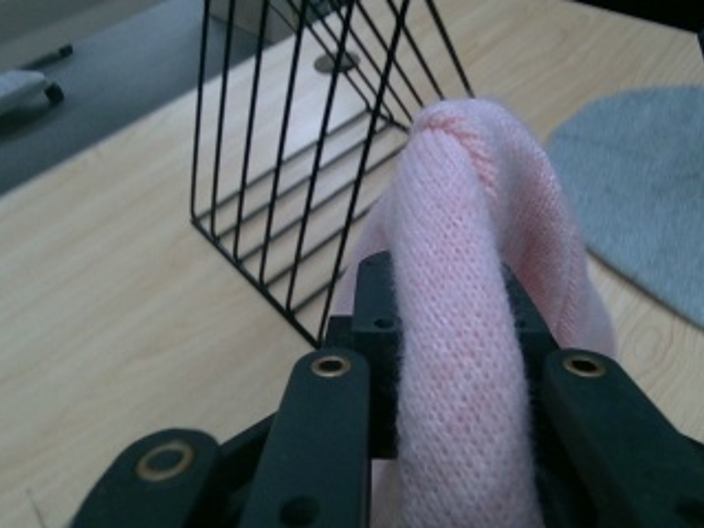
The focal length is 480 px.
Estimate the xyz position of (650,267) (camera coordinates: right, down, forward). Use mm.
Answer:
(192, 2, 294)

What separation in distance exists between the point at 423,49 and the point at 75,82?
166.2 cm

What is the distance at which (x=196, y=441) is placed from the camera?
63mm

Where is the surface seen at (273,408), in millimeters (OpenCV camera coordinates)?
(-44, 82, 275)

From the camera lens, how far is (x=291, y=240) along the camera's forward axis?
0.352 metres

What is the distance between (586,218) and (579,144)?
81 millimetres

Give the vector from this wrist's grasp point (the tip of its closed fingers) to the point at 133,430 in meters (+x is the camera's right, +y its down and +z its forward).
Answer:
(-0.141, 0.087, 0.167)

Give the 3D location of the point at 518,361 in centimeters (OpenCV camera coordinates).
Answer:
(2.7, 1.6, 7.5)

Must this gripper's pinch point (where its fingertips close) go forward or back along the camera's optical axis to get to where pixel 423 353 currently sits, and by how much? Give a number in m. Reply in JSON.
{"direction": "back", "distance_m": 0.036}

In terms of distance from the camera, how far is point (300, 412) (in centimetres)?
6.3

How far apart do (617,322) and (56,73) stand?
2.066 metres

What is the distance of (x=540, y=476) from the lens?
0.229 ft

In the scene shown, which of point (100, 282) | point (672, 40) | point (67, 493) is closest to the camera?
point (67, 493)

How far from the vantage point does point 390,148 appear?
403mm

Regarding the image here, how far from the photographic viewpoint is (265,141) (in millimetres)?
431

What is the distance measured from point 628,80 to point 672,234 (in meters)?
0.193

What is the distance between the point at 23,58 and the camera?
117.3cm

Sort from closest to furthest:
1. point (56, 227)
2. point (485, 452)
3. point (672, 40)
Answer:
point (485, 452)
point (56, 227)
point (672, 40)

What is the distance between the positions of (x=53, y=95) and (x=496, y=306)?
6.392ft

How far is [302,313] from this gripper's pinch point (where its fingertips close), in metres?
0.207

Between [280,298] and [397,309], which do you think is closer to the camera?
[397,309]

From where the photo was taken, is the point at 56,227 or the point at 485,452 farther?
the point at 56,227

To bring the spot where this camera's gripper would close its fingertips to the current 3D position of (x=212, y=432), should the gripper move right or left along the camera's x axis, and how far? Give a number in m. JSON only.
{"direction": "left", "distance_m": 0.095}

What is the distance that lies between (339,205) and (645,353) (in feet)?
0.746

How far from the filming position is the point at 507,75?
0.448 metres

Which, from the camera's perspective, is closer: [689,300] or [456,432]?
[456,432]

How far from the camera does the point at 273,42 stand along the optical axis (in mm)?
1740
